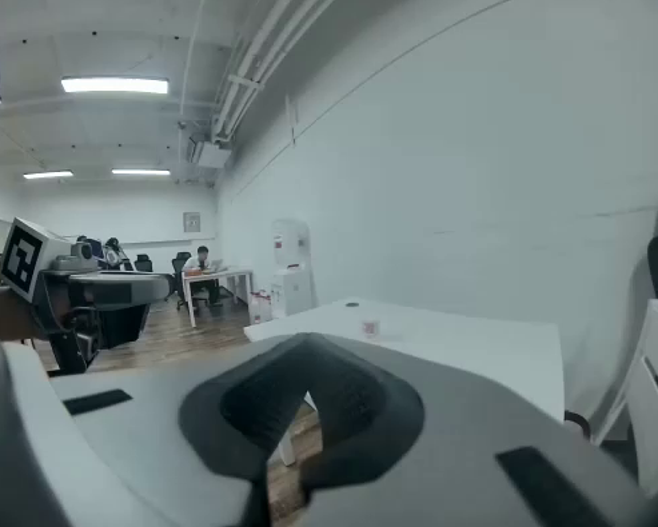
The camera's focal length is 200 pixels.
Of the two, the point at (176, 316) and the container @ (369, 327), which is closest to the camera?
Answer: the container @ (369, 327)
Need to know the nearer one: the point at (147, 112) or the point at (315, 170).
Answer: the point at (315, 170)
Range to the point at (268, 270)?
Answer: 2.46 m
Let me check the distance from the point at (268, 270) to the container @ (369, 327).
Answer: 2.06 m
I wonder if the point at (203, 158) is further away from the camera than the point at (294, 131). Reply YES or NO.
Answer: YES
